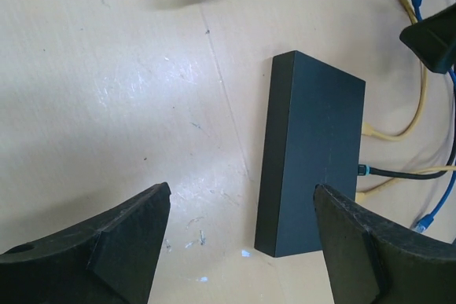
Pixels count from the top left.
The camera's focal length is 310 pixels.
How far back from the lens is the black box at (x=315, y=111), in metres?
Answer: 0.247 m
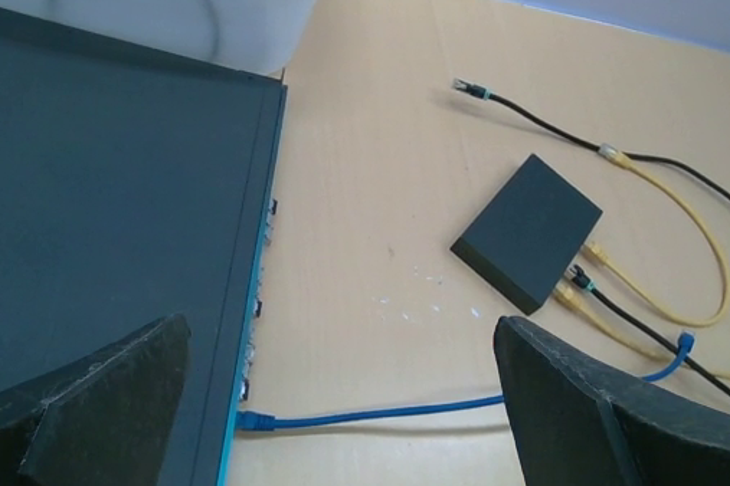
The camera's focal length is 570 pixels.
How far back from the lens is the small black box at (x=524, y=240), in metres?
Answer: 0.540 m
